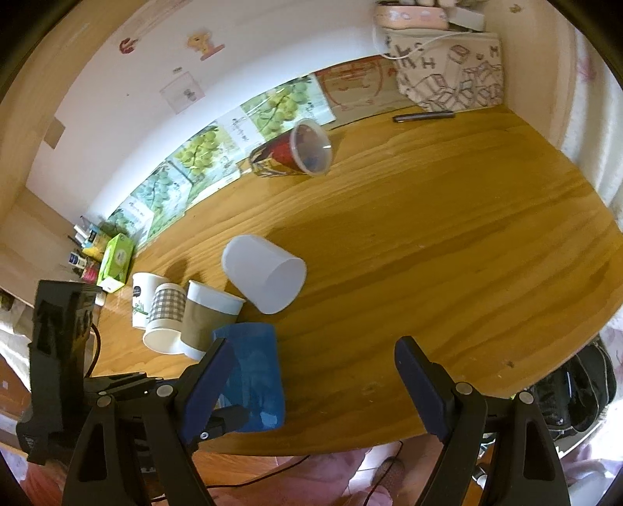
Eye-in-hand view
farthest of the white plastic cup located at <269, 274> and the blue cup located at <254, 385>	The white plastic cup.
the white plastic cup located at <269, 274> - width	6.1 cm.
